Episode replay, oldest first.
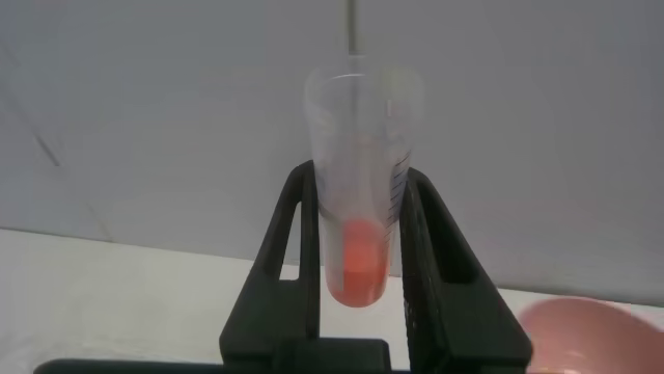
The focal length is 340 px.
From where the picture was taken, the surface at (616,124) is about 26.7 centimeters away.
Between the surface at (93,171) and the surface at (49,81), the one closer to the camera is the surface at (49,81).
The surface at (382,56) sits 26.8 centimeters from the camera.
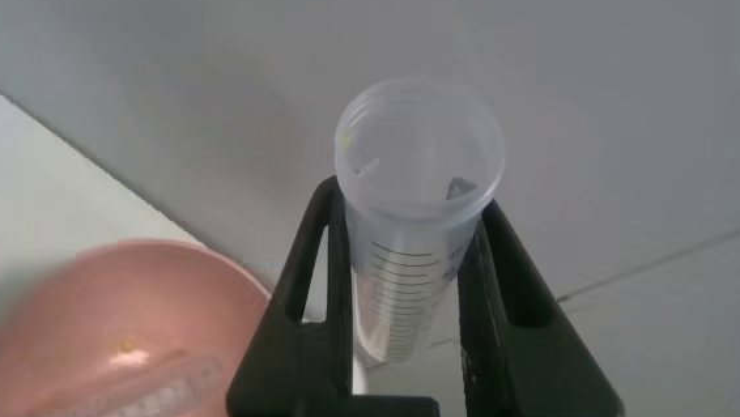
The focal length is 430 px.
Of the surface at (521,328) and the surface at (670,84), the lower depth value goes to the surface at (521,328).
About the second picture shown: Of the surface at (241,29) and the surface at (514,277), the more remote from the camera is the surface at (241,29).
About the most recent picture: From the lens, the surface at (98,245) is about 26.5 centimeters away.
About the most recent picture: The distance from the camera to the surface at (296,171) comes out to 26.8 centimeters.
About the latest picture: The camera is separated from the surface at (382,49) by 21.1 centimeters.
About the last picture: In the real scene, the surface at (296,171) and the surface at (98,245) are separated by 13.3 centimeters, point to point.
